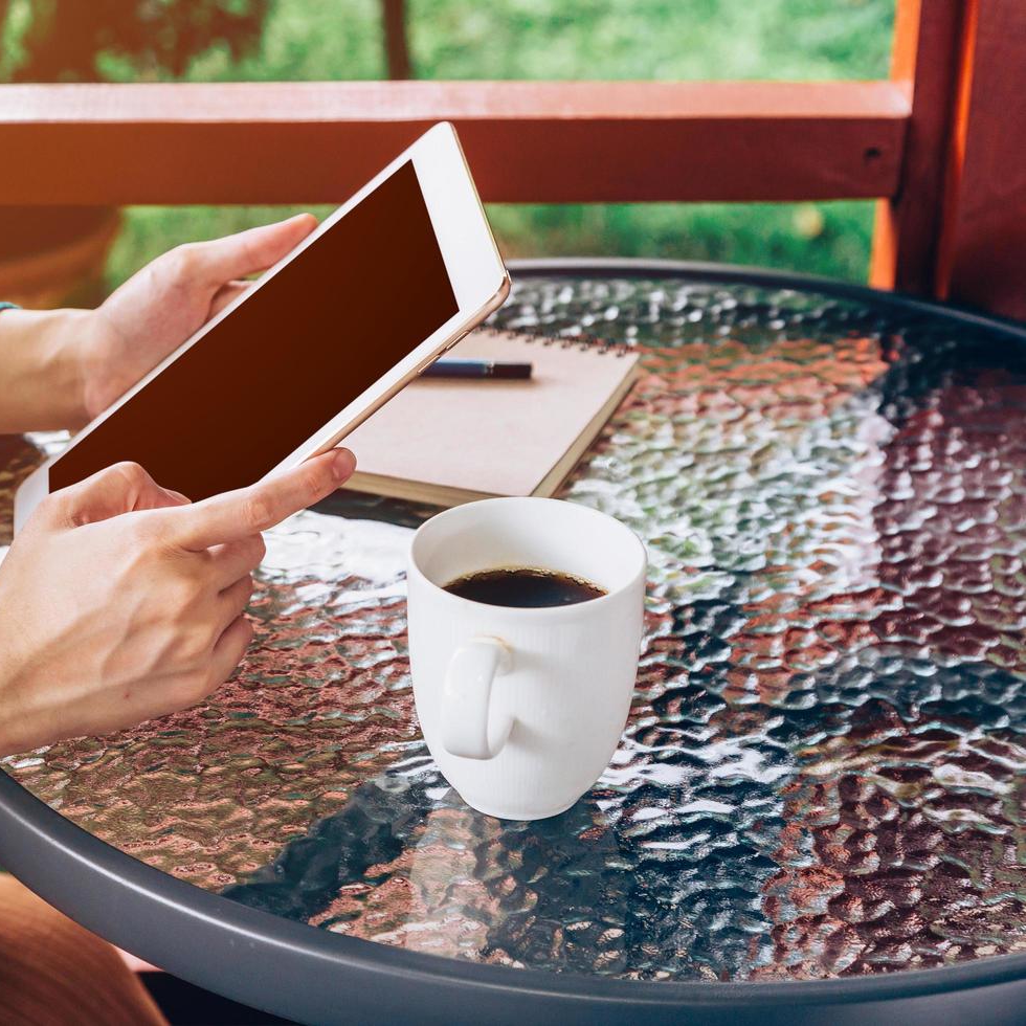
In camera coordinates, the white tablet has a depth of 80.3 cm.
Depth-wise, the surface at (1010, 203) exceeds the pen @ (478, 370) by 14.0 cm.
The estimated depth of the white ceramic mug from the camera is 66.4 cm.
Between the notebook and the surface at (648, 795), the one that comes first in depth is the surface at (648, 795).
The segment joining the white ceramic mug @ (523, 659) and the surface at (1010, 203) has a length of 52.7 cm.
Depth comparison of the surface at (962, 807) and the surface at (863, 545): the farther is the surface at (863, 545).
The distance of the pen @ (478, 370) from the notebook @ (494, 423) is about 4.4 cm.
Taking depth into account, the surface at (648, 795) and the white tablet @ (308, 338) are 20.5 cm apart.
